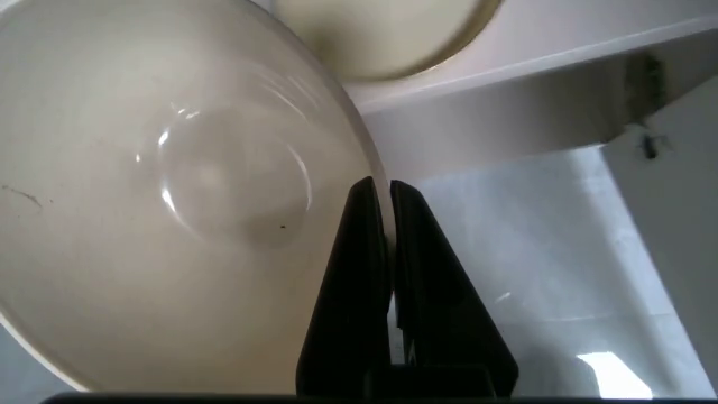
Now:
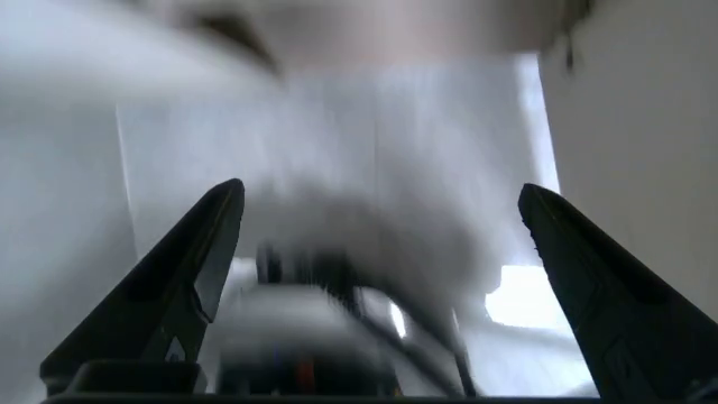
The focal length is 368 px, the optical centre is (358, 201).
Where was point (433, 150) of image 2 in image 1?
[491, 256]
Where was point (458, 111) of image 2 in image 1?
[512, 210]
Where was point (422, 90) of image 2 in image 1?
[468, 192]
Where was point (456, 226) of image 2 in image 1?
[534, 344]
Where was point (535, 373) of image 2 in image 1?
out of view
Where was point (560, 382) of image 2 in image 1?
out of view
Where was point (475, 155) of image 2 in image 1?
[542, 257]
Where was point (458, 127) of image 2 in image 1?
[516, 227]
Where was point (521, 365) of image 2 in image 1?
out of view
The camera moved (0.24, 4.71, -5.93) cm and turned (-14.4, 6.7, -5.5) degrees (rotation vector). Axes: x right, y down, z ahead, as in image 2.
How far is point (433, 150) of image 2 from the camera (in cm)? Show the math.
Match in image 1: (491, 256)
Lens distortion: small
With the camera's turn undone = (491, 256) rotated by (14.4, -6.7, 5.5) degrees = (442, 173)
Disparity in y = 173 − 150 = 23 px
Pixels from centre = 173 − 201 = -28 px
Depth = (focal length × move down − pixels from centre × move ahead) ÷ disparity = (368 × 4.71 − (-28) × (-5.93)) ÷ 23 = (1733.28 − 166.04) ÷ 23 = 1567.24 ÷ 23 = 68.1 cm
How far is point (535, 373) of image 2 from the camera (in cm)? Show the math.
Match in image 1: out of view, so can't triangulate
Depth by eye ≈ 75.1 cm
